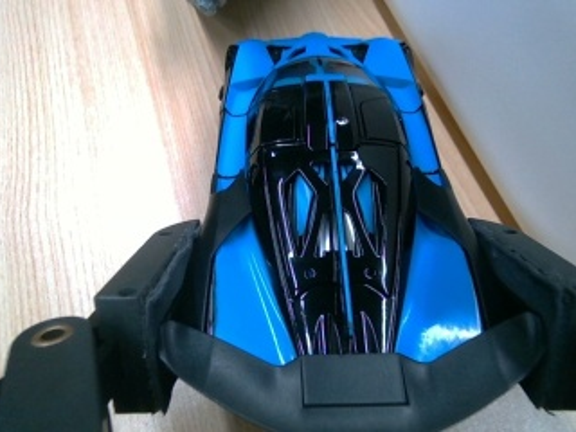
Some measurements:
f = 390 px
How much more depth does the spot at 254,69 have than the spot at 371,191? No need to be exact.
Something like 28 millimeters.

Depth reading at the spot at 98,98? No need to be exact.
Estimated at 163 millimeters.

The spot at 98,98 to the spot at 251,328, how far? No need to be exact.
Close to 135 millimeters.

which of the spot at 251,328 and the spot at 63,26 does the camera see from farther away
The spot at 63,26, I'd say.

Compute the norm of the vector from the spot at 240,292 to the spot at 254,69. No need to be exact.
Close to 64 millimeters.

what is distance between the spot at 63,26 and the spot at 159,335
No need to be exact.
Around 174 millimeters, point to point.

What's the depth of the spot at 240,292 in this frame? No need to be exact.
76 millimeters, roughly.

